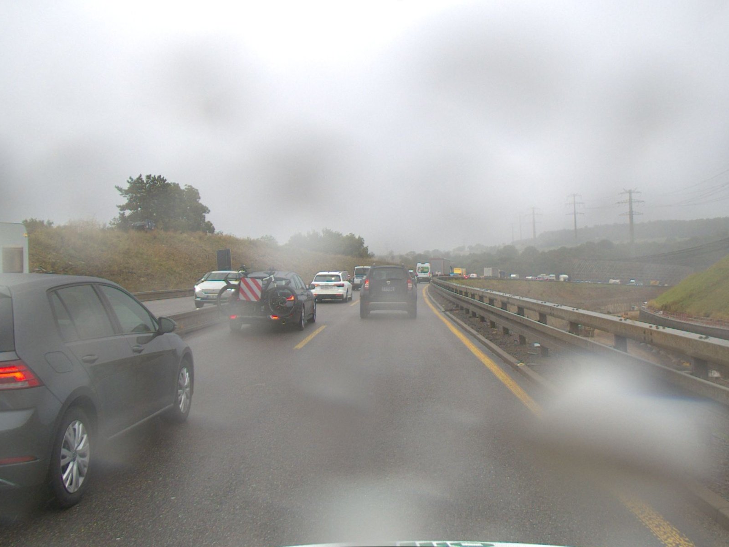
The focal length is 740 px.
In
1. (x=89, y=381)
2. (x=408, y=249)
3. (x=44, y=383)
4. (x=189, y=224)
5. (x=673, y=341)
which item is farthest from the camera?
(x=408, y=249)

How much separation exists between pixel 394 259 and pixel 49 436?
1838 centimetres

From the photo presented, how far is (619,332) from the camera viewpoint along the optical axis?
787 centimetres

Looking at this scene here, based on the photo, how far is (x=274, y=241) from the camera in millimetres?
16752

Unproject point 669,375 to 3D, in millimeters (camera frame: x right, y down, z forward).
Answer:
(2447, 783, 5803)

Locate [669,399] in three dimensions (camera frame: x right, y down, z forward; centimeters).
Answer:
(250, 99, 592)

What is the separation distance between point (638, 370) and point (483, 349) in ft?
22.9

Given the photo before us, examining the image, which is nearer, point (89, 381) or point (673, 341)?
point (89, 381)

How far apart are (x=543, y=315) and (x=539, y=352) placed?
0.68 meters

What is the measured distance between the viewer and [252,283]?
16716 mm

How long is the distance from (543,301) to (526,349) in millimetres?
1176

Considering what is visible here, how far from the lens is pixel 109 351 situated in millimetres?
5343

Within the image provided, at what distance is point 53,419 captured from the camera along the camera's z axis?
173 inches

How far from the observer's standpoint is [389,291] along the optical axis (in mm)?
22170

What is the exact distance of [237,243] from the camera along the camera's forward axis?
16649mm

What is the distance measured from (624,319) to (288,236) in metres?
10.1

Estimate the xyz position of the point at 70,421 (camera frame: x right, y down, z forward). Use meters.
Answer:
(-1.76, 0.84, 4.49)

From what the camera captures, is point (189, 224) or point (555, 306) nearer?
point (555, 306)

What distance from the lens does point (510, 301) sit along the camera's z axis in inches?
586

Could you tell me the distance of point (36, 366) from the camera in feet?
14.0

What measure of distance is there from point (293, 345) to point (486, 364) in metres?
6.18

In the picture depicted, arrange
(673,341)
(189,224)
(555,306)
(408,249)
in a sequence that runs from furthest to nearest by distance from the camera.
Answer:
(408,249) > (189,224) > (555,306) > (673,341)

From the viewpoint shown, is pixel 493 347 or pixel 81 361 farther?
pixel 493 347
